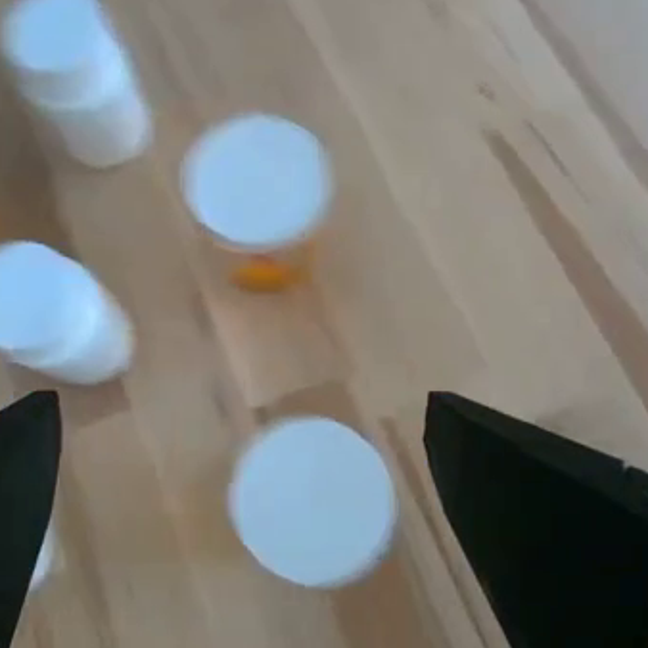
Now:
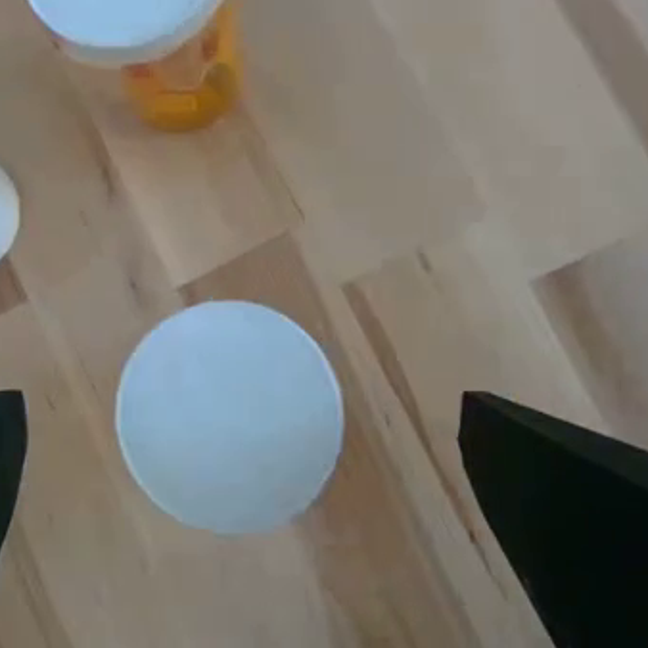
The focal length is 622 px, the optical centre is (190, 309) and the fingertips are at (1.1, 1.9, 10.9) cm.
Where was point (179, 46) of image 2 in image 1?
[298, 245]
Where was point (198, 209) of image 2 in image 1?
[272, 352]
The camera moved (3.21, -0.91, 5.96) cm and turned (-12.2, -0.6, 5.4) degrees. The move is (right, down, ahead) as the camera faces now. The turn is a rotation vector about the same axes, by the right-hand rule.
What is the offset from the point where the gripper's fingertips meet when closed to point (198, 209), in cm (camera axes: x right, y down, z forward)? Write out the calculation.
Same point in image 1: (272, 352)
Lens distortion: small
With the camera's turn undone = (272, 352) rotated by (12.2, 0.6, -5.4) degrees = (277, 211)
Parallax in x = 277 - 198 = 79 px
Pixels from centre = 277 - 190 = 87 px
Depth = (focal length * move right - pixels from centre * move ahead) / parallax = (622 * 3.21 - 87 * 5.96) / 79 = (1996.62 - 518.52) / 79 = 1478.1 / 79 = 18.7 cm
Right of the camera = (x - centre x) * depth / focal length = (198 - 190) * 18.7 / 622 = 0.2 cm
Down from the camera = (y - centre y) * depth / focal length = (209 - 309) * 18.7 / 622 = -3.0 cm
Offset = (right, down, depth) - fingertips = (0.2, -3.0, 18.7) - (1.1, 1.9, 10.9) = (-0.9, -4.9, 7.8) cm
Between the fingers? no
